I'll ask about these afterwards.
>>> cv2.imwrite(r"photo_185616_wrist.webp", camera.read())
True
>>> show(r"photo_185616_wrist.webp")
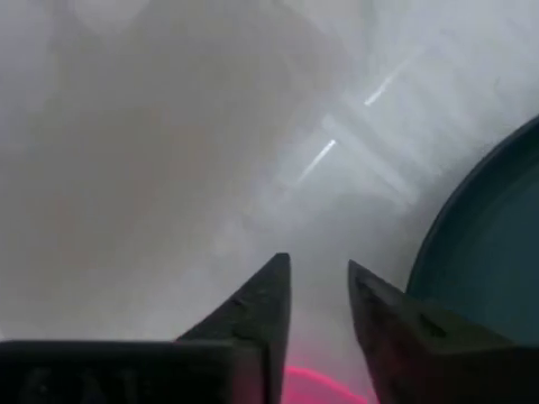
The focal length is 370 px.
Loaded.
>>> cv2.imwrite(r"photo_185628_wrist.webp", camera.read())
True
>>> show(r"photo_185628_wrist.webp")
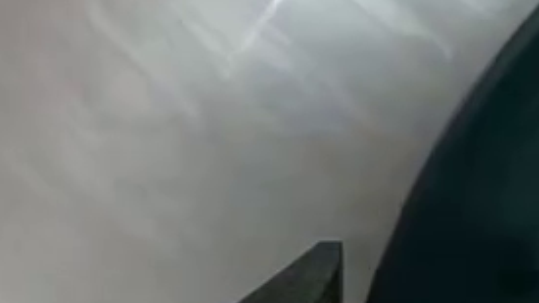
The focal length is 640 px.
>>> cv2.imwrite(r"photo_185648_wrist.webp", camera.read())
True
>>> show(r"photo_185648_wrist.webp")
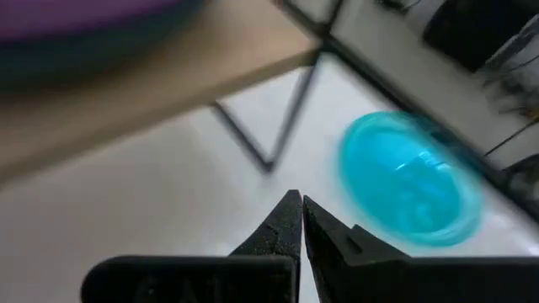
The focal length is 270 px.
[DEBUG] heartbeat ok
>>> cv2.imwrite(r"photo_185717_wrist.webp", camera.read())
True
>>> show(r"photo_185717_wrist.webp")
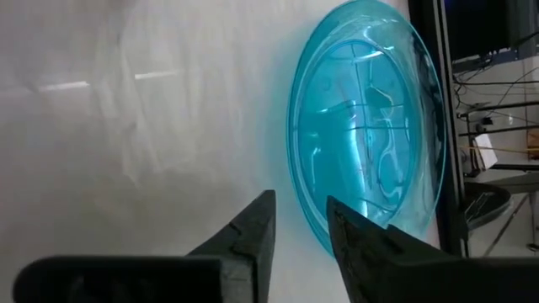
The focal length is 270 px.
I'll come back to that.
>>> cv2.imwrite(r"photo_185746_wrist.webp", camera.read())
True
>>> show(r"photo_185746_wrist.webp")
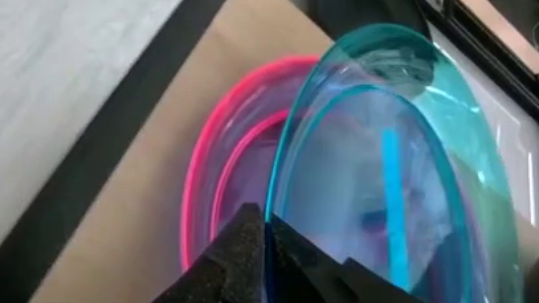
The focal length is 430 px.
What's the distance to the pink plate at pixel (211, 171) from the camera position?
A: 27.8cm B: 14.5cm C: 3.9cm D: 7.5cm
B
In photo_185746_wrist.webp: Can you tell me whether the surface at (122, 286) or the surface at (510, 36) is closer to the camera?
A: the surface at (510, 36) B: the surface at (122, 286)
B
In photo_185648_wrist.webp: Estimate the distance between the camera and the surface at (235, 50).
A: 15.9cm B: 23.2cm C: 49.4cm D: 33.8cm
D
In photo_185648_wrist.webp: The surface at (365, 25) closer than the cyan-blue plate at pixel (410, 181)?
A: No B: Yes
A
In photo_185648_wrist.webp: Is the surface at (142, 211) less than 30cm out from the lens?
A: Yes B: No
A
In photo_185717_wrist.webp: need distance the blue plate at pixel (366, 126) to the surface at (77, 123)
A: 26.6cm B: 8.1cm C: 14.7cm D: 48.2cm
C
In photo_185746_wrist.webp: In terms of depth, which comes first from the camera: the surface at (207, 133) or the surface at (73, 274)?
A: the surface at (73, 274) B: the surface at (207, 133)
A
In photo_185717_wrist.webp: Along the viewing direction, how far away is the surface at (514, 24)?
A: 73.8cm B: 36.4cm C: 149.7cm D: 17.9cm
C
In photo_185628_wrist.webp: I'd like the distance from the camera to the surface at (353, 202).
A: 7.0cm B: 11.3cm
B
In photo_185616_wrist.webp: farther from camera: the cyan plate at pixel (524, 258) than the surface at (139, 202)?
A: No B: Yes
A
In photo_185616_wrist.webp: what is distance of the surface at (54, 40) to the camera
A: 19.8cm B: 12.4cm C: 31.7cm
A
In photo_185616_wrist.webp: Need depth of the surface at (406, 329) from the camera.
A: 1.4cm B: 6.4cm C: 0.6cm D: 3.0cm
B
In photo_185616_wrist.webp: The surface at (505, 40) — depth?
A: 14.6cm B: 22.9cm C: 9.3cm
A
